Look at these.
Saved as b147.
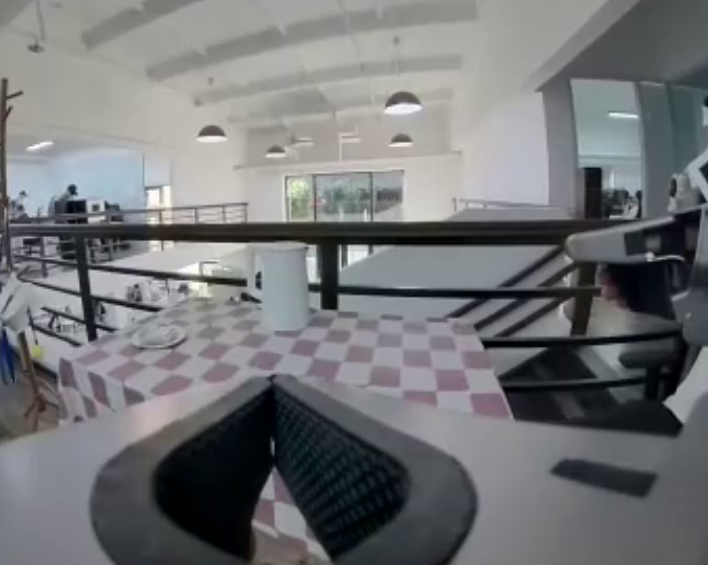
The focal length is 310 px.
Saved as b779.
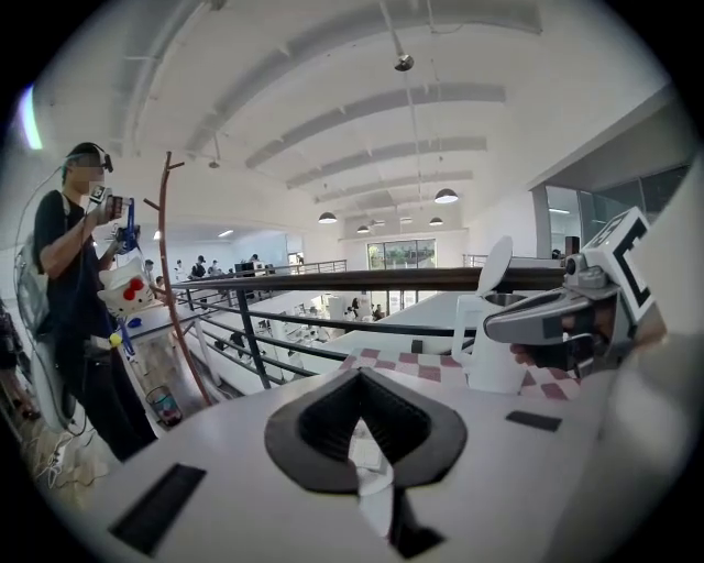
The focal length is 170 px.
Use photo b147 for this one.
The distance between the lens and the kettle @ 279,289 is 0.9 metres.
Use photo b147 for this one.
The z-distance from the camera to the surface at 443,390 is 0.7 metres.
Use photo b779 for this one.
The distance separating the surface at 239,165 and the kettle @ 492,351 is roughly 5.4 metres.
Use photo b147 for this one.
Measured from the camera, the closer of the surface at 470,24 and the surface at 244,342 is the surface at 244,342.
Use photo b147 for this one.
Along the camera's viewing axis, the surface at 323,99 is 5.9 metres out.
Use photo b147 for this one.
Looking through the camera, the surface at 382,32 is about 4.0 metres away.
